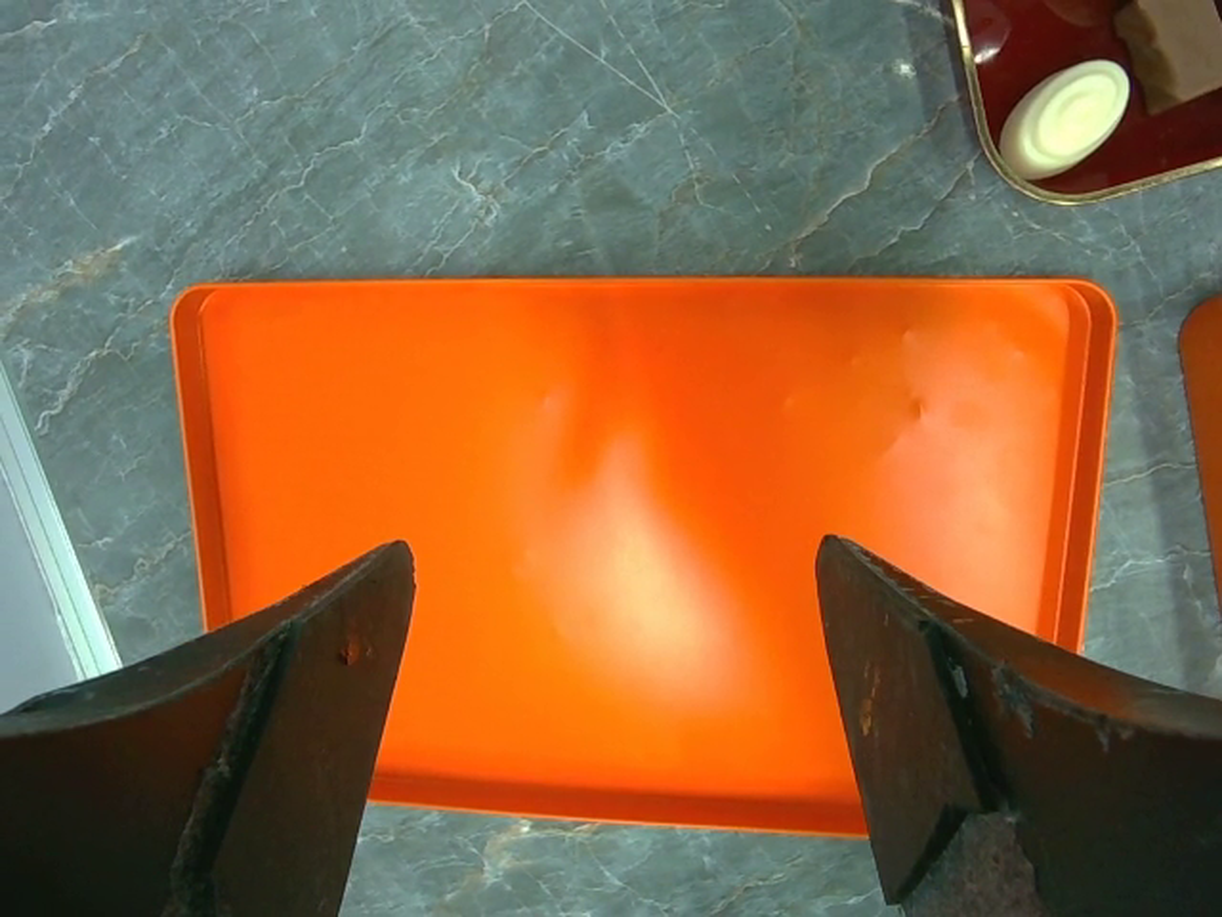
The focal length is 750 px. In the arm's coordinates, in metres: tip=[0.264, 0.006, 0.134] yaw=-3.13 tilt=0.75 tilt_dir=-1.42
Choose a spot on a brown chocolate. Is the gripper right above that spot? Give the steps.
Brown chocolate: at (1173, 37)
Spot straight below the gripper: (663, 464)
Gap right in the image ≈ 0.148 m
Gap up in the image ≈ 0.128 m
Image right, in the arm's axes = (cos(yaw), sin(yaw)) = (cos(-3.13), sin(-3.13)) = (-1.000, -0.012)
Image up, in the arm's axes = (-sin(yaw), cos(yaw)) = (0.012, -1.000)
Move = gap right · image right + gap up · image up = 0.148 · (-1.000, -0.012) + 0.128 · (0.012, -1.000) = (-0.146, -0.130) m
Goal = tip + move = (0.264, 0.006) + (-0.146, -0.130) = (0.118, -0.124) m
Distance to move = √((-0.146)² + (-0.130)²) = 0.195 m
Lined up (within 0.02 m)? 0.195 ≥ 0.02, so no
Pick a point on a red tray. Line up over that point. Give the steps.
Red tray: at (613, 467)
Spot straight below the gripper: (663, 464)
Gap right in the image ≈ -0.018 m
Gap up in the image ≈ -0.002 m
Image right, in the arm's axes = (cos(yaw), sin(yaw)) = (cos(-3.13), sin(-3.13)) = (-1.000, -0.012)
Image up, in the arm's axes = (-sin(yaw), cos(yaw)) = (0.012, -1.000)
Move = gap right · image right + gap up · image up = -0.018 · (-1.000, -0.012) + (-0.002) · (0.012, -1.000) = (0.018, 0.002) m
Goal = tip + move = (0.264, 0.006) + (0.018, 0.002) = (0.282, 0.008) m
Distance to move = √(0.018² + 0.002²) = 0.018 m
Lined up already (within 0.02 m)? 0.018 < 0.02, so yes
